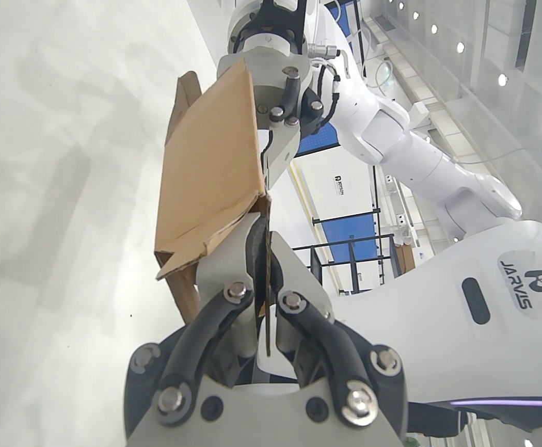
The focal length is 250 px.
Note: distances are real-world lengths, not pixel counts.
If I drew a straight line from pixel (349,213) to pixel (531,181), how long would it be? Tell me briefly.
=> approx 109 inches
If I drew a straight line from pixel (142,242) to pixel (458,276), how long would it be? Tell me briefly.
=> approx 18 inches
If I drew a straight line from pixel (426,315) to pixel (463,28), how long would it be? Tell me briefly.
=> approx 235 inches
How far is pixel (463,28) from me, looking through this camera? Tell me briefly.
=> Somewhere near 161 inches.
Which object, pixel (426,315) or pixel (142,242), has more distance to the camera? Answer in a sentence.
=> I'd go with pixel (426,315).
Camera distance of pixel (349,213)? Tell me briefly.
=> Around 155 inches.
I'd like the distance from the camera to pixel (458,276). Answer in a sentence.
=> It's 15 inches away.
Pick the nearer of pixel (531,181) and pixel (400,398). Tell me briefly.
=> Pixel (400,398), I think.
